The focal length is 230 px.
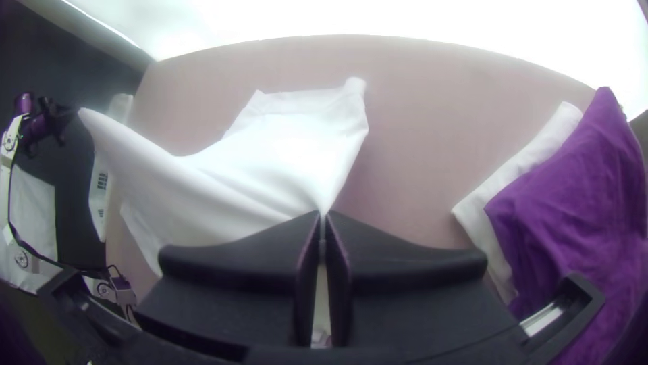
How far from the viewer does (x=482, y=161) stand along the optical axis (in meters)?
0.204

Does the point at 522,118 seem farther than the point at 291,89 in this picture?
No

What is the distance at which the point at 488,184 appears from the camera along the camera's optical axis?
184 millimetres

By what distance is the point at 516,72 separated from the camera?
0.203 meters

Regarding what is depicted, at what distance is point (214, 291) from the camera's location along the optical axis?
0.037 meters

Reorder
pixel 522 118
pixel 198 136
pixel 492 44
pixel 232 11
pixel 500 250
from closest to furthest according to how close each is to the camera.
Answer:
pixel 500 250 → pixel 522 118 → pixel 492 44 → pixel 198 136 → pixel 232 11

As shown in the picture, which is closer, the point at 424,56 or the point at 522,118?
the point at 522,118

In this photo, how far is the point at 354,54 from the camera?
0.947ft

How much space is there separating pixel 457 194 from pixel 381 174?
8.6 cm

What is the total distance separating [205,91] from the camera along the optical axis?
386mm

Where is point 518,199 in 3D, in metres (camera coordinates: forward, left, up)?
(0.130, -0.149, -0.034)

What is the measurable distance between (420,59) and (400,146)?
0.116m

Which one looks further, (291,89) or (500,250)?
(291,89)

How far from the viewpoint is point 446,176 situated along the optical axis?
217 mm

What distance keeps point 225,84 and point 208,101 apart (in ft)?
0.150

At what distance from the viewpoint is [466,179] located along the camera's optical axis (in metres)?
0.208

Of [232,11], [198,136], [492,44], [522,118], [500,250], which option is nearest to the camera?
[500,250]

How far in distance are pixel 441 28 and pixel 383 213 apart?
26.8 centimetres

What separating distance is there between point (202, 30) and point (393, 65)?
1.812 feet

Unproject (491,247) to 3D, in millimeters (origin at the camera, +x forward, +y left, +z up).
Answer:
(161, -154, -86)

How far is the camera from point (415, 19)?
287 millimetres

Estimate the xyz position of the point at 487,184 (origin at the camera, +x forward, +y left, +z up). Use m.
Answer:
(0.185, -0.159, -0.029)
